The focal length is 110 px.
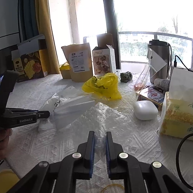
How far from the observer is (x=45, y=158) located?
0.158 m

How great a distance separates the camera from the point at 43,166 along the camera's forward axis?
0.194 ft

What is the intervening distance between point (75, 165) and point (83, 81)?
0.467 m

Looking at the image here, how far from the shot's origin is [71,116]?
228 millimetres

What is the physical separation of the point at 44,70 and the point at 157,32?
6.443ft

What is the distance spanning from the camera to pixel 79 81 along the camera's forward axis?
1.709 ft

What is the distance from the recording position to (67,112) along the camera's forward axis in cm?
22.5

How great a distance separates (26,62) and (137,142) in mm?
905

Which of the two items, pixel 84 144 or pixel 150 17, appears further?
pixel 150 17

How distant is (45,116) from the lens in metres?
0.247

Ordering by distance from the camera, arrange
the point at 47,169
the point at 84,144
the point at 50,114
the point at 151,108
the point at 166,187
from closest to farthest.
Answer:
the point at 166,187, the point at 47,169, the point at 84,144, the point at 151,108, the point at 50,114

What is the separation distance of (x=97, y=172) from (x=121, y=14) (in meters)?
2.430

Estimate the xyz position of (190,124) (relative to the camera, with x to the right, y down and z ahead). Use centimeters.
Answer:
(15.1, 4.1, 12.3)

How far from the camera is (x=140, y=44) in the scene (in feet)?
6.069

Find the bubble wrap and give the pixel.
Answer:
(108, 116)

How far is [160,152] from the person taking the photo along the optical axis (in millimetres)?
135

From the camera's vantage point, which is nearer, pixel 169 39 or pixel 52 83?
pixel 52 83

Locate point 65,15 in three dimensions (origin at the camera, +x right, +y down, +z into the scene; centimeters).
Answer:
(-67.9, -179.1, 185.5)
